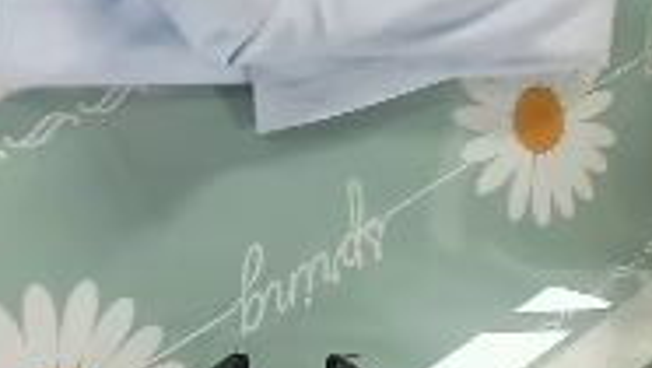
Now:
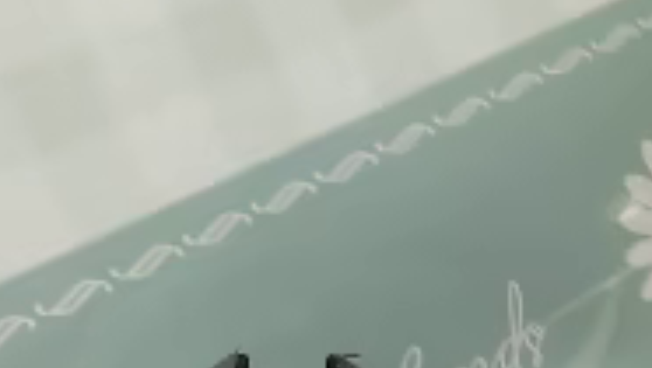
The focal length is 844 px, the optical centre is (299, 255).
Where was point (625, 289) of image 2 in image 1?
[462, 183]
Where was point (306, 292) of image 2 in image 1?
[142, 192]
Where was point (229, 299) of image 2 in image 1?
[60, 201]
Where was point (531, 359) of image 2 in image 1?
[372, 252]
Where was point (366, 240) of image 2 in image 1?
[202, 138]
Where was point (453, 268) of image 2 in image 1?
[292, 165]
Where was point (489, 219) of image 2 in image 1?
[326, 115]
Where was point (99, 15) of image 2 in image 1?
out of view
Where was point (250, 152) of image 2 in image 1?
[74, 47]
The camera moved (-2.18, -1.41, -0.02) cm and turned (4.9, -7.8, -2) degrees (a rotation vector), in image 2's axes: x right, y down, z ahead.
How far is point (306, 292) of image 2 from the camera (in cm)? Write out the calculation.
Same point in image 1: (142, 192)
Lens distortion: small
Without the rotation = (142, 192) rotated by (-4.9, 7.8, 2) degrees = (260, 261)
Disparity in x = 260 − 306 = -46 px
Pixels from centre = 260 − 299 = -39 px
Depth = (focal length × move right − pixels from centre × move ahead) / disparity = (844 × (-2.18) − (-39) × (-0.02)) / (-46) = (-1839.92 − 0.78) / (-46) = -1840.7 / (-46) = 40.0 cm
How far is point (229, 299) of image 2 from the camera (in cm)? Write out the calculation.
Same point in image 1: (60, 201)
Lens distortion: small
Without the rotation = (60, 201) rotated by (-4.9, 7.8, 2) degrees = (181, 268)
Disparity in x = 181 − 229 = -48 px
Pixels from centre = 181 − 299 = -118 px
Depth = (focal length × move right − pixels from centre × move ahead) / disparity = (844 × (-2.18) − (-118) × (-0.02)) / (-48) = (-1839.92 − 2.36) / (-48) = -1842.28 / (-48) = 38.4 cm
